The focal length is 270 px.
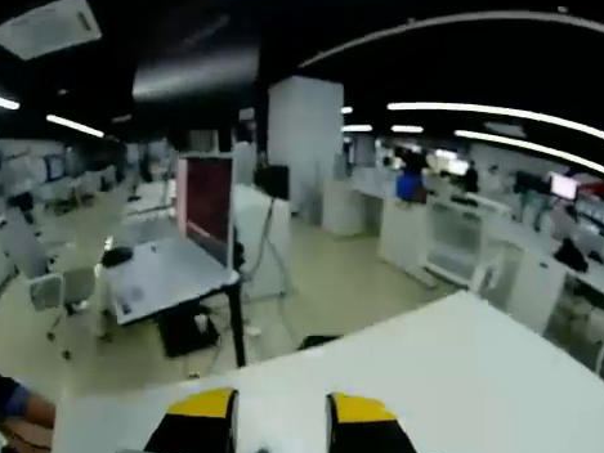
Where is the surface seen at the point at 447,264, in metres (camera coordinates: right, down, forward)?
(0.968, 0.219, 1.619)

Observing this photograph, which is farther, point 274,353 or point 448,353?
point 274,353

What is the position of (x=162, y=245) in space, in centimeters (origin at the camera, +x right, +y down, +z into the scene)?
(-36.8, 4.1, 66.0)

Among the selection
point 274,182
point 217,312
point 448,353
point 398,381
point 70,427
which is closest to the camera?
point 70,427

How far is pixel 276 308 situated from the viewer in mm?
1943

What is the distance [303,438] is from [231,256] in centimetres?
34.9

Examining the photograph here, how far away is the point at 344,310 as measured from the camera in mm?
1968

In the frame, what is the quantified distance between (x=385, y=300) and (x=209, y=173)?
1969mm

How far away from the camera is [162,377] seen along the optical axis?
1.180 meters

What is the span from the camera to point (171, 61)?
46.4cm

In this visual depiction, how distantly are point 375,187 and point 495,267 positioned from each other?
172.3 cm

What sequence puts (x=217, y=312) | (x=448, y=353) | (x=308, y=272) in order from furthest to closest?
(x=308, y=272) → (x=217, y=312) → (x=448, y=353)

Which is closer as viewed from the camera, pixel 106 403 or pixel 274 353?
pixel 106 403

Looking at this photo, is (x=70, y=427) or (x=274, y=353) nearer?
(x=70, y=427)

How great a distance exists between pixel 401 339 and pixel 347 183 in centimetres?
291.9

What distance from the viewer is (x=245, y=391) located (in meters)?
0.403

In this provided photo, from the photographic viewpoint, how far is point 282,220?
2070 mm

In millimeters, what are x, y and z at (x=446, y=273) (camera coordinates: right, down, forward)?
(951, 275, 1598)

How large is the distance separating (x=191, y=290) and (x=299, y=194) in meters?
3.772

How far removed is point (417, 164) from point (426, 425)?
4.486 meters

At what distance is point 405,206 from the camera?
2.559 m

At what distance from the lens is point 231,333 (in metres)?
1.610

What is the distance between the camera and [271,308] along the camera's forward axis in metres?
1.938
